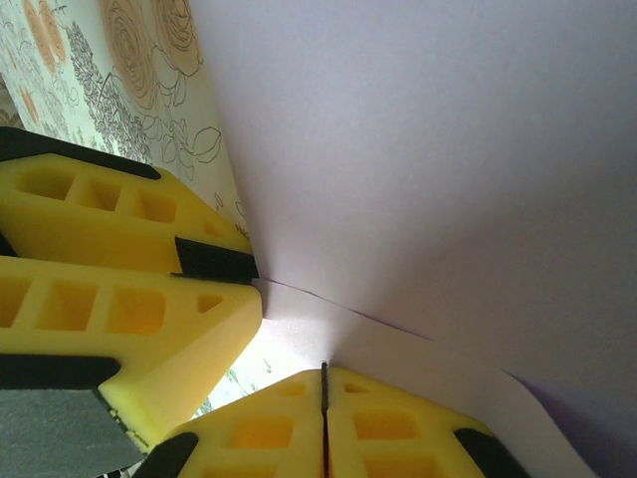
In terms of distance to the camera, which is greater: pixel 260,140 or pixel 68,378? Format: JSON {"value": "pixel 260,140"}
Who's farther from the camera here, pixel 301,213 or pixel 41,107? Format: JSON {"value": "pixel 41,107"}
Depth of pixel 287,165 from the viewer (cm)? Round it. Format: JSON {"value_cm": 8}
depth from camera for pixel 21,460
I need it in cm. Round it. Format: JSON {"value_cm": 7}
